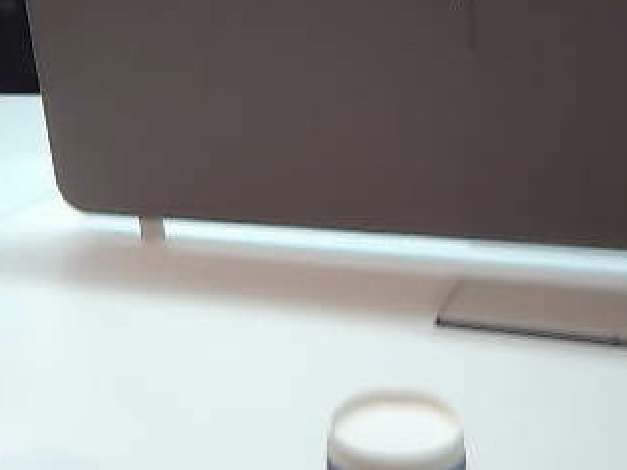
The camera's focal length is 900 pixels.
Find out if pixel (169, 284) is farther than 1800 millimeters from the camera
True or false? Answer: false
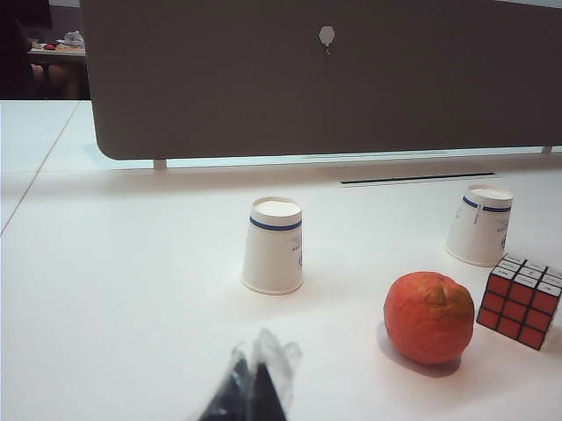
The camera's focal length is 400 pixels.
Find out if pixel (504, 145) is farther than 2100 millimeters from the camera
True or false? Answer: false
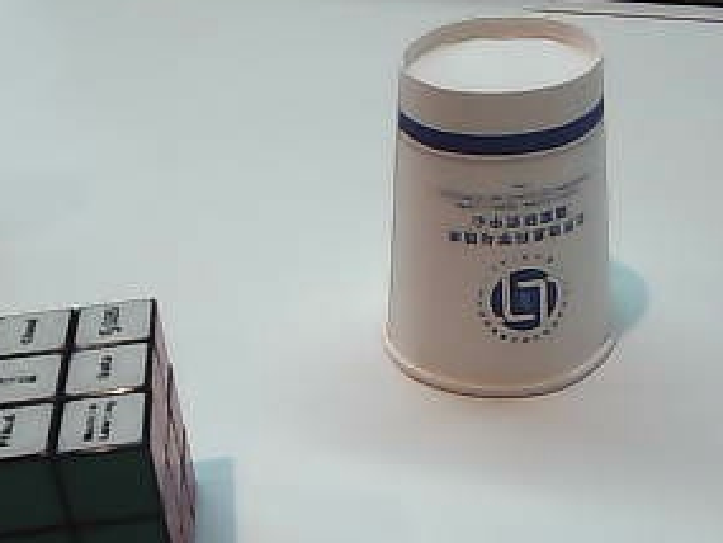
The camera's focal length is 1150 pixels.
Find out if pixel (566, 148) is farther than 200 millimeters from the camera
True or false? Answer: true
